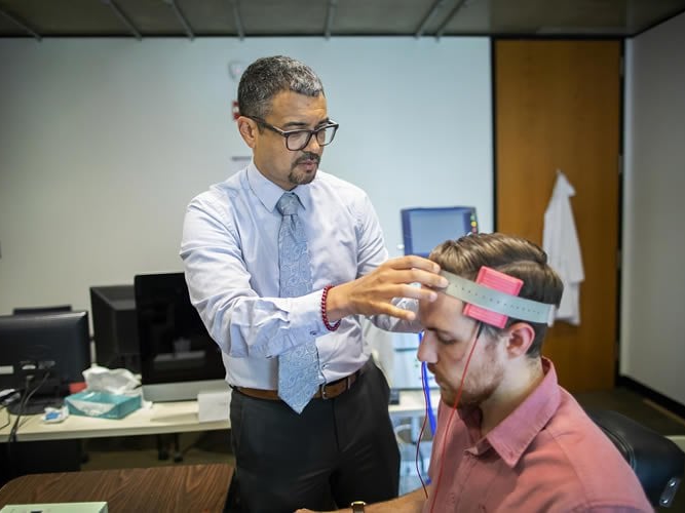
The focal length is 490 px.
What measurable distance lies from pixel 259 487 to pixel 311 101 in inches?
43.5

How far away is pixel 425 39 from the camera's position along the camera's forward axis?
146 inches

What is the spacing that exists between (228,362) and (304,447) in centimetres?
33

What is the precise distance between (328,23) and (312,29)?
7.5 inches

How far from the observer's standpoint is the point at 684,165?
3379 millimetres

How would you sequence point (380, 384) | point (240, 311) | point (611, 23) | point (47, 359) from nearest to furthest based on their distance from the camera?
point (240, 311) → point (380, 384) → point (47, 359) → point (611, 23)

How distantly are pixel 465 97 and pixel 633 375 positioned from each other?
2.63 m

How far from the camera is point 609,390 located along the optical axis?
4077mm

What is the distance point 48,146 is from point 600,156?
421 cm

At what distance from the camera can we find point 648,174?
3.74 meters

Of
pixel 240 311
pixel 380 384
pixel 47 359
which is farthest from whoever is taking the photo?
pixel 47 359

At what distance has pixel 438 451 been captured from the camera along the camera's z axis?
1224 millimetres

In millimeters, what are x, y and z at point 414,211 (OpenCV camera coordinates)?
(400, -249, 2735)

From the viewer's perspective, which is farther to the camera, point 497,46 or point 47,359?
point 497,46

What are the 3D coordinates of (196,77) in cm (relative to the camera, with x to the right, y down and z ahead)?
(-106, -131, 360)

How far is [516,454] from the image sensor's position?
0.93m

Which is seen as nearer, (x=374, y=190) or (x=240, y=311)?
(x=240, y=311)

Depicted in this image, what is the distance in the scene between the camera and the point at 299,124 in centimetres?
133

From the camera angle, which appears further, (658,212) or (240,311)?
(658,212)

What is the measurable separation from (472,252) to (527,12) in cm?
296

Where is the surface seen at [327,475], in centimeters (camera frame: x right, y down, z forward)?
(-5, 65, 145)

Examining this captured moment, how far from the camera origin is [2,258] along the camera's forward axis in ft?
11.9

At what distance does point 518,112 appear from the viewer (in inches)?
150
